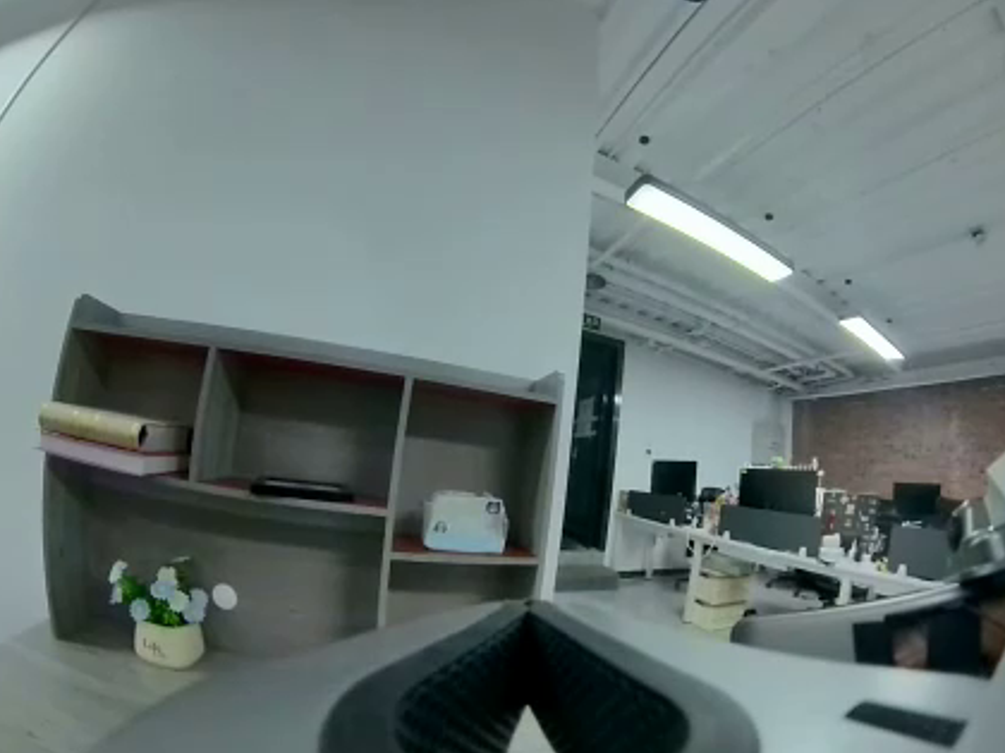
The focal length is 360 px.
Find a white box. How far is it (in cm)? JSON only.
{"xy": [470, 522], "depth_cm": 57.4}
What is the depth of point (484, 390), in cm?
56.2
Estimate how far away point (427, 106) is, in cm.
65.3
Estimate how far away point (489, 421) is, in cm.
67.5
